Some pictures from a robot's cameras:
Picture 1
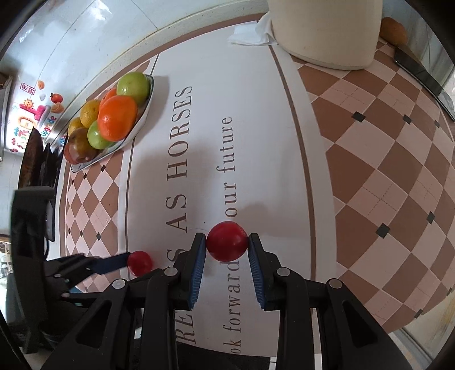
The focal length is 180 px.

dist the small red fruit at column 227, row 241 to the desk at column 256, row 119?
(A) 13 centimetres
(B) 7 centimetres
(A)
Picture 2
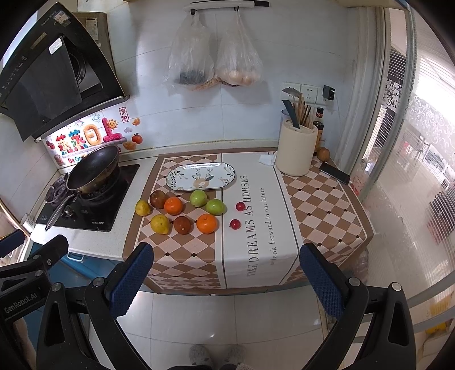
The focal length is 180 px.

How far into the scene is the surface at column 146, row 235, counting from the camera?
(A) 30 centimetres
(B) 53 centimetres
(B)
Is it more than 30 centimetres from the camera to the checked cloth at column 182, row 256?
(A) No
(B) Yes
(B)
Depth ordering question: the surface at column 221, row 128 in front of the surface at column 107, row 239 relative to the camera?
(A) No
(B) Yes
(A)
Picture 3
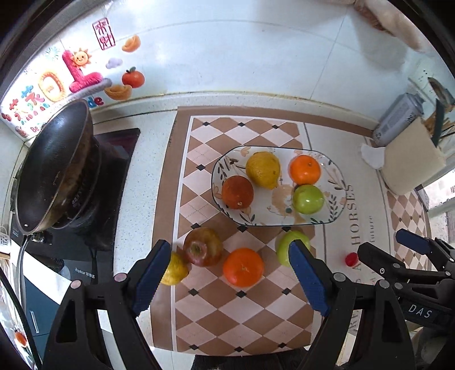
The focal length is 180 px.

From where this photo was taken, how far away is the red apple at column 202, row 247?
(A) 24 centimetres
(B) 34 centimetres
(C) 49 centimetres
(A)
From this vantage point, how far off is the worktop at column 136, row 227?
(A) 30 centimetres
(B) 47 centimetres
(A)
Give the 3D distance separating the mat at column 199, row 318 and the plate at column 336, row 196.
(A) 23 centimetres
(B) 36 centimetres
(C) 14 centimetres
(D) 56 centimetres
(B)
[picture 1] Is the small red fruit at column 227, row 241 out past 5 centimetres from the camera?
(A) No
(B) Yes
(B)
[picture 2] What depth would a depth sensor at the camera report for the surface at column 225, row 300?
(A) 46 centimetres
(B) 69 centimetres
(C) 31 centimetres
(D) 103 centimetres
(D)
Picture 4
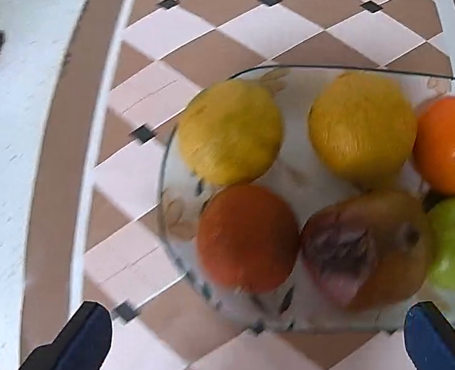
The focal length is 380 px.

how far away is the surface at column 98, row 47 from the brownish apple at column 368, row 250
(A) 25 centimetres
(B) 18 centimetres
(A)
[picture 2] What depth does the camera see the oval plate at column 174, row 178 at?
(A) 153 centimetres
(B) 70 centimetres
(B)
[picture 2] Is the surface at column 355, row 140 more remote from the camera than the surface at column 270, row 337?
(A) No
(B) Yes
(A)
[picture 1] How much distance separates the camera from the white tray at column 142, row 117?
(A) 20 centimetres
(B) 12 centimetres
(A)
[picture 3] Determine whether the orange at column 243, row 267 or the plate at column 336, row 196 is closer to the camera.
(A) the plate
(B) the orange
(B)
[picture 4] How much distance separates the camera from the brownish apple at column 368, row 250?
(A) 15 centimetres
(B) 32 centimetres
(A)
